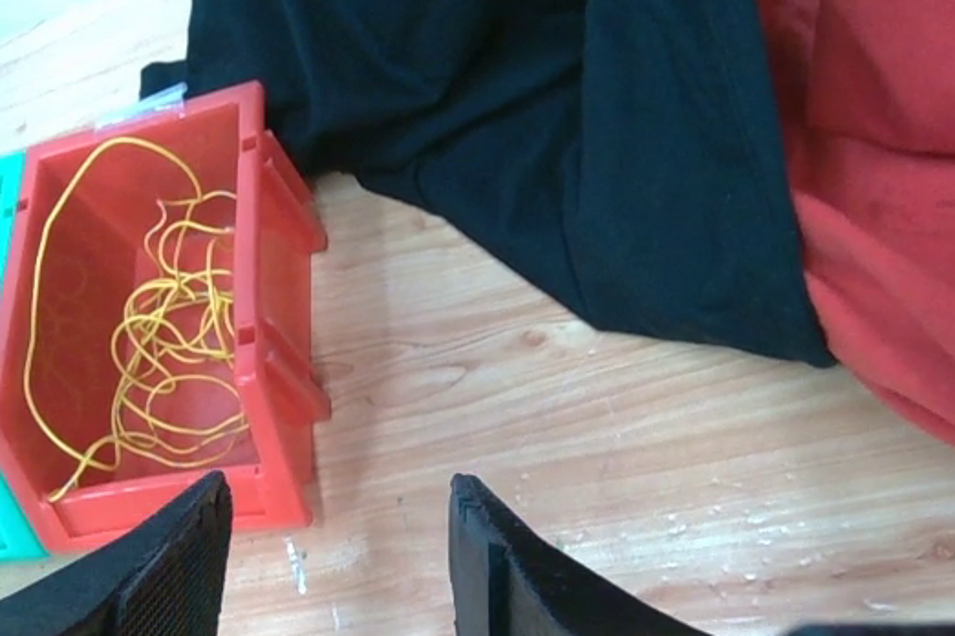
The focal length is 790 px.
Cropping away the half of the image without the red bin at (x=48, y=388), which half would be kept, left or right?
left
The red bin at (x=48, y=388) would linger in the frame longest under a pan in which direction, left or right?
left
